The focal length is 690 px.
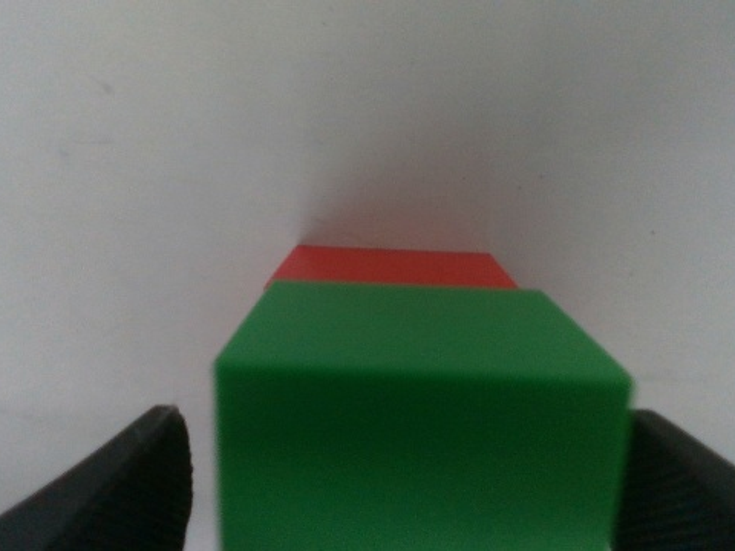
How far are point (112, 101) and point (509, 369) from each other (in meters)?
0.118

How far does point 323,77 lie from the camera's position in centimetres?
16.3

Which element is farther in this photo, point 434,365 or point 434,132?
point 434,132

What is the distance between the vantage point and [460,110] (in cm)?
16.3

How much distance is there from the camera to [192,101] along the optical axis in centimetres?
16.6

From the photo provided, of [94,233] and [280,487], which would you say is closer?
[280,487]

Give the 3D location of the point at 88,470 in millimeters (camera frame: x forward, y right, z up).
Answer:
(92, -37, -26)

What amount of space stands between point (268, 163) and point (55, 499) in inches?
3.98

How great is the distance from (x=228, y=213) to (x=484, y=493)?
10.0cm

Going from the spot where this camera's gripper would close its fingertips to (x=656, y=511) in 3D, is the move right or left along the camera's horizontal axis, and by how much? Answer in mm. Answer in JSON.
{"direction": "right", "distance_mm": 36}

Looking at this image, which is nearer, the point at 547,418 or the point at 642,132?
the point at 547,418

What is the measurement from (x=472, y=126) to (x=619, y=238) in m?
0.045

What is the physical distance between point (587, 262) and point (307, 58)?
0.274 feet

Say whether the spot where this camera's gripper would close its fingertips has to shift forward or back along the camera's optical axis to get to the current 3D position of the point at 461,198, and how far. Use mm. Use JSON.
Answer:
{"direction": "forward", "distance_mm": 50}

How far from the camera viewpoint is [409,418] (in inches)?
3.83

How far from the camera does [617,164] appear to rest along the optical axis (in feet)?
0.543

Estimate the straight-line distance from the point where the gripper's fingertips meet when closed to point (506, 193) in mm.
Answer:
76

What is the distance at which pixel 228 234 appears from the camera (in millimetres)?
173

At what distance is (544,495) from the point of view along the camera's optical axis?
101 mm

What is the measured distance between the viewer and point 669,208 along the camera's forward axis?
0.551 feet

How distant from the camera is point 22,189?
0.173 metres

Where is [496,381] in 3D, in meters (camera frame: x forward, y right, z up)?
(0.096, 0.018, -0.015)

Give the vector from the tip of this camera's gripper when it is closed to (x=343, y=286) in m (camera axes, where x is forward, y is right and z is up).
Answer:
(0.017, -0.010, 0.029)

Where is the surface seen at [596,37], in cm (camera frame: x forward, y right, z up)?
(15.9, 5.2, 5.4)

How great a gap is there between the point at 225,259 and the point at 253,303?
0.013 metres
